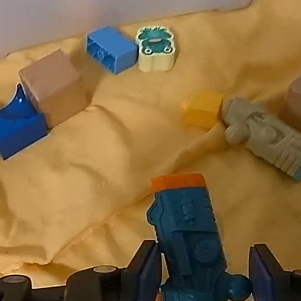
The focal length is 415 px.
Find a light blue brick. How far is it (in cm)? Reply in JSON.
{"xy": [111, 49], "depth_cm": 25.6}
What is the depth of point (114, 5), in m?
0.27
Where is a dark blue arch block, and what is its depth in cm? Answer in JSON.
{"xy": [11, 124], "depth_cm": 21.2}
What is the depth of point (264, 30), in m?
0.30
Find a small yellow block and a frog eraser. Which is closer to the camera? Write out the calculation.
Small yellow block: at (202, 108), depth ≈ 23.8 cm
Frog eraser: at (156, 49), depth ≈ 26.3 cm
Compare the depths: 23.8 < 26.3
Closer to the camera: small yellow block
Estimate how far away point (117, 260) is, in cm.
19.4
